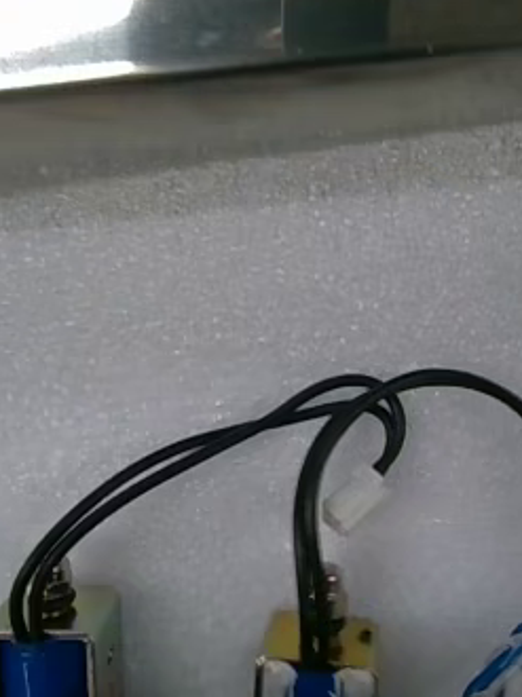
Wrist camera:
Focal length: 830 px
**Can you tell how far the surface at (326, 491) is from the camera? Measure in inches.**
4.7 inches.

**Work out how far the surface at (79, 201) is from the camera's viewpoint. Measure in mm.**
115 millimetres.

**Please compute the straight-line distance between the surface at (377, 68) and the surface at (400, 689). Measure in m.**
0.088 metres.

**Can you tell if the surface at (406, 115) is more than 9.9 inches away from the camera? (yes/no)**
No.

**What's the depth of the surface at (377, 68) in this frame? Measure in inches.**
3.2 inches.

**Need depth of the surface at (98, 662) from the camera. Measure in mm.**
112 millimetres.

